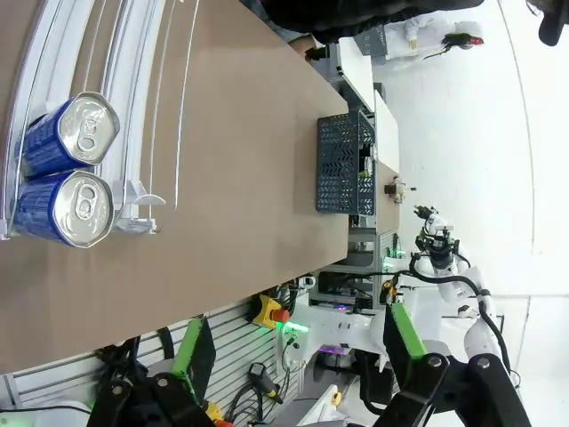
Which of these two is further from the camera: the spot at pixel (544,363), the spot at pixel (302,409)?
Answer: The spot at pixel (544,363)
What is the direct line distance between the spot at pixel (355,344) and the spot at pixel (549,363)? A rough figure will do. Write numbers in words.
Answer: Four hundred sixty-eight centimetres
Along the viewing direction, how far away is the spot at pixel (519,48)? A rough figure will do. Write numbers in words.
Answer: Three hundred thirty centimetres
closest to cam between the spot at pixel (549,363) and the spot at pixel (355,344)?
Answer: The spot at pixel (355,344)
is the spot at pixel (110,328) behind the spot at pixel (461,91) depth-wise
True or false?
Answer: False
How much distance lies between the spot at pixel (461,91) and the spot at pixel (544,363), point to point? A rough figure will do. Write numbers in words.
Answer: Four hundred twenty-three centimetres
